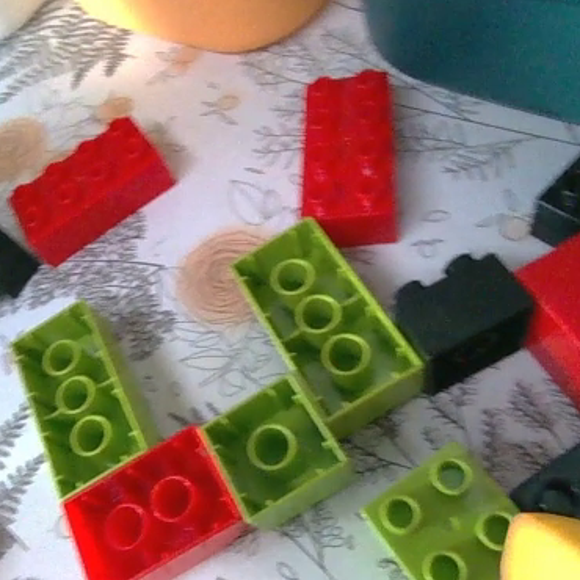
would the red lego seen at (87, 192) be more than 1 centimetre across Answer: yep
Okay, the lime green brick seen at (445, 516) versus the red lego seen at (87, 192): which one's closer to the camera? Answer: lime green brick
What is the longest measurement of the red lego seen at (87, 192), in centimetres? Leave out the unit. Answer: 6.2
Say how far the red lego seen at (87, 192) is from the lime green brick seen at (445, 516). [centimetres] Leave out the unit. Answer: 17.4
